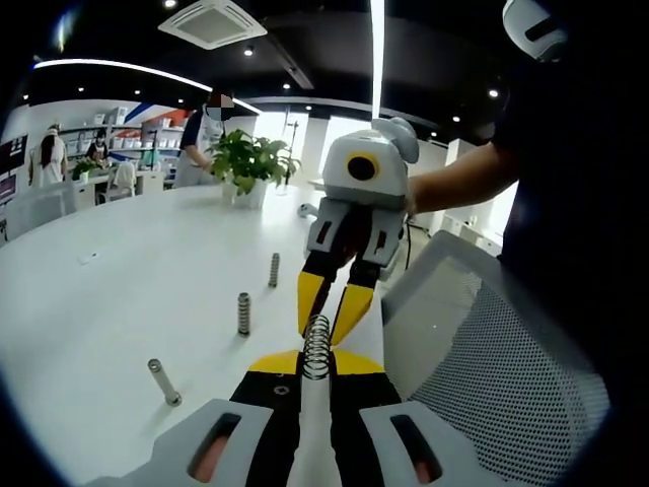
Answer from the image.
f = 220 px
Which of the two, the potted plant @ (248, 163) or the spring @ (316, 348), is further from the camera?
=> potted plant
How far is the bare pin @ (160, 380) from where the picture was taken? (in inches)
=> 4.4
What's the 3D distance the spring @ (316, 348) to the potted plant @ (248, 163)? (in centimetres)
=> 80.2
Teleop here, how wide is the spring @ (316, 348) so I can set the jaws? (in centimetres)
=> 1.5
